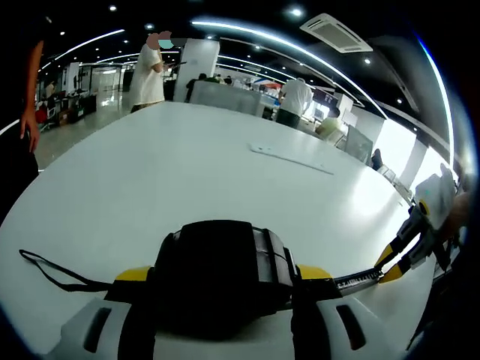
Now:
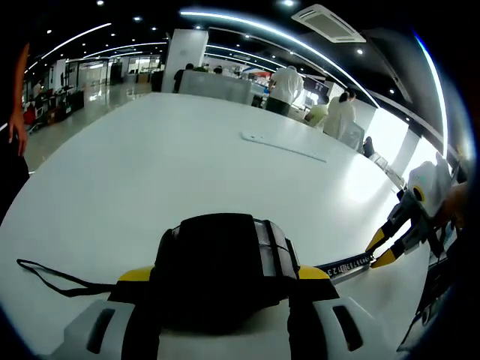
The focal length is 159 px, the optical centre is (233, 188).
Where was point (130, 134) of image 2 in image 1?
[140, 141]
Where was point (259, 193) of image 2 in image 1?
[265, 204]
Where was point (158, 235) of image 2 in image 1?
[161, 239]
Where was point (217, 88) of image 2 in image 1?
[228, 99]
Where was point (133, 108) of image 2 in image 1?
[144, 115]
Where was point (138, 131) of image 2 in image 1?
[148, 138]
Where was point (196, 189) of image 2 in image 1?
[202, 198]
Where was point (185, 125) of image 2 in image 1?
[194, 135]
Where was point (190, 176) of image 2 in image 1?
[197, 185]
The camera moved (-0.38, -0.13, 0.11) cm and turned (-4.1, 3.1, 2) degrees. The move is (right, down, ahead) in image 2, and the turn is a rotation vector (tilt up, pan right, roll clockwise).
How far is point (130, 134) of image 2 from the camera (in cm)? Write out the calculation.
Match in image 1: (140, 141)
Lens distortion: too large to triangulate
Depth by eye: about 27.6 cm
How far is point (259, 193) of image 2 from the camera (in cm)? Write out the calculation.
Match in image 1: (265, 204)
Lens distortion: small
With the camera's turn undone = (265, 204) rotated by (4.1, -3.1, -2) degrees = (256, 192)
Shift in x = 256 - 259 = -3 px, too small to triangulate
Depth by eye: about 22.2 cm
